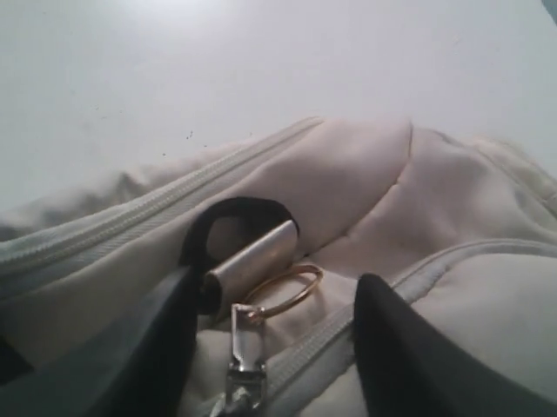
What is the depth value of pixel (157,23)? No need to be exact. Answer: 42 cm
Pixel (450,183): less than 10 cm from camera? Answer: no
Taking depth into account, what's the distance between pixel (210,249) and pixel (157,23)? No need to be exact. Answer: 34 cm
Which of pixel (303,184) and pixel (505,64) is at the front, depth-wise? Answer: pixel (303,184)
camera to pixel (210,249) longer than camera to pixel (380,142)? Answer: no
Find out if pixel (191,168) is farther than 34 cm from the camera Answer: no
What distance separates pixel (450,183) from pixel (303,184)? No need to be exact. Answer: 6 cm
